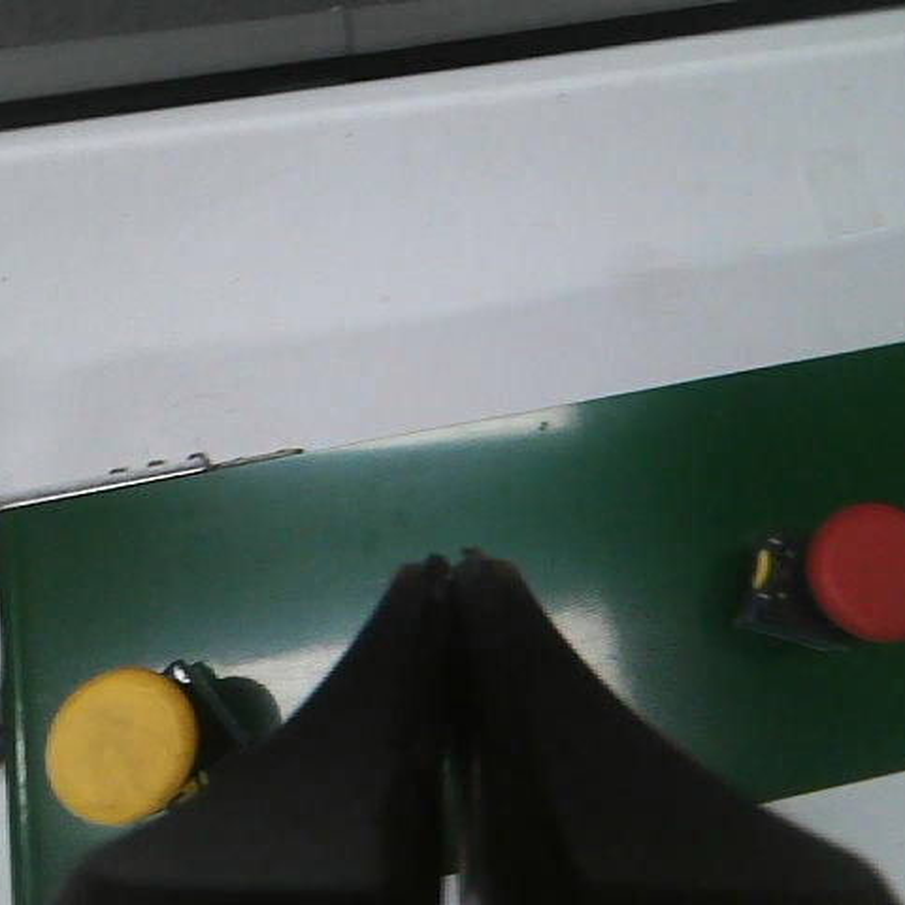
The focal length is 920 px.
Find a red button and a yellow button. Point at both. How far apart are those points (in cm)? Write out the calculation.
Red button: at (875, 560), depth ≈ 26.9 cm
Yellow button: at (125, 730), depth ≈ 25.0 cm
Offset in the image plane ≈ 21.4 cm
Depth offset = 26.9 - 25.0 = 1.9 cm
Total distance = √(offset in the image plane² + depth offset²) = √(21.4² + 1.9²) = 21.5 cm
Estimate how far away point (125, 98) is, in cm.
45.3
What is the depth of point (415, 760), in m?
0.075
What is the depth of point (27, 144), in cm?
44.6
